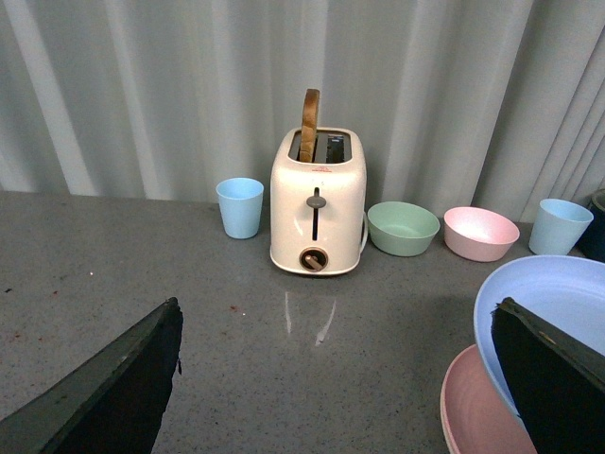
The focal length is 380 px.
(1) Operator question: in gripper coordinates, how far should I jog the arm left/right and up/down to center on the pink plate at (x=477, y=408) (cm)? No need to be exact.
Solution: 17 right / 27 down
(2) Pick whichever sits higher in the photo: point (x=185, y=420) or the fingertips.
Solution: the fingertips
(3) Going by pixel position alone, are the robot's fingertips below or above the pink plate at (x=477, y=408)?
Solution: above
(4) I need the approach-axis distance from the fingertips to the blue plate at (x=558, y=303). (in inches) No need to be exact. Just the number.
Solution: 8
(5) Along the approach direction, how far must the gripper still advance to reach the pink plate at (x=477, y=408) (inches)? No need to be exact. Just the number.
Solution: 6
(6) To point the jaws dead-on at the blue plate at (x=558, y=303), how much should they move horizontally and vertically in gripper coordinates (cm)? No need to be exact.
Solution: 23 right / 16 down
